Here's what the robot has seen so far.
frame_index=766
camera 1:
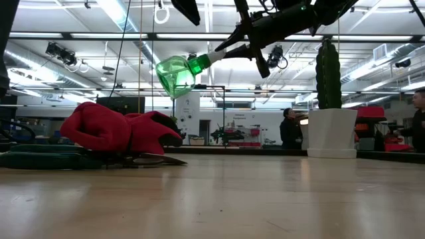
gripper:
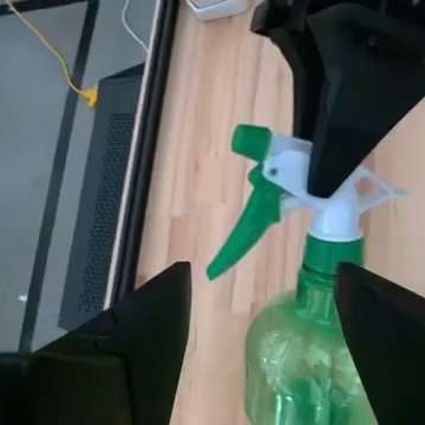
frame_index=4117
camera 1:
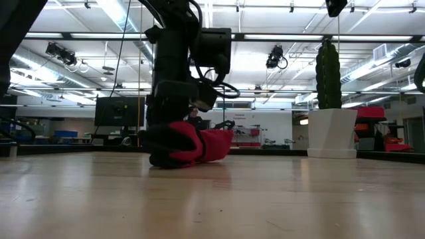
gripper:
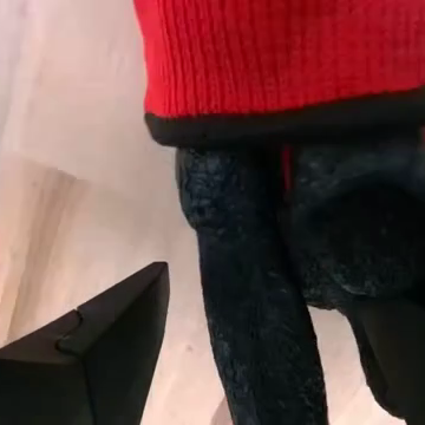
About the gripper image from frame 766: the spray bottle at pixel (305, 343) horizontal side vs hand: right
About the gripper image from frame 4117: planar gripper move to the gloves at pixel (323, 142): right by 0.2 inches and up by 1.8 inches
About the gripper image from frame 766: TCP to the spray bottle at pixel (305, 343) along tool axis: 2.4 inches
